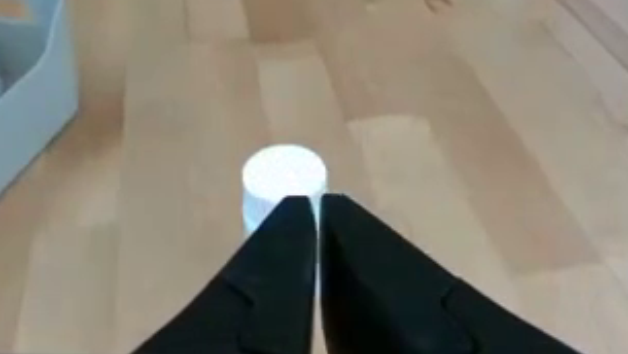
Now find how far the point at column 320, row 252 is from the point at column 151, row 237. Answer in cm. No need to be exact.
around 27 centimetres
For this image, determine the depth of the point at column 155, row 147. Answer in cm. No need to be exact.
around 40 centimetres
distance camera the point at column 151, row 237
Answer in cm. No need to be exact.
around 35 centimetres
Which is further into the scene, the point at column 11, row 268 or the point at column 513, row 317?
the point at column 11, row 268
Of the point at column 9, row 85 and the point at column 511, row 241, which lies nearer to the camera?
the point at column 511, row 241
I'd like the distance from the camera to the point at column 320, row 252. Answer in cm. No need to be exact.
around 9 centimetres
